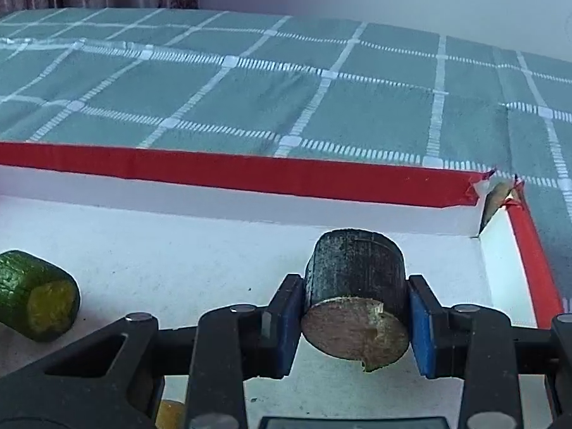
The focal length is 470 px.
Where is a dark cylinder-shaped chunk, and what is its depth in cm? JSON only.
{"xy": [357, 292], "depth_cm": 12.4}
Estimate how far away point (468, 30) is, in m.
0.993
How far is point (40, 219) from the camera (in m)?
0.214
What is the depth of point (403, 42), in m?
0.494
